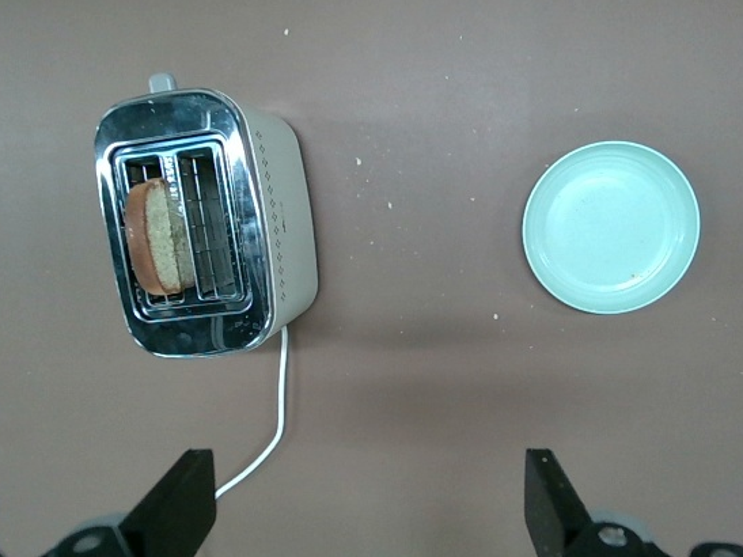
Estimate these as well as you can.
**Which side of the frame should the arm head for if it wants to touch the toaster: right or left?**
left

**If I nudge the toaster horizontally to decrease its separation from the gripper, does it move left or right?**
right

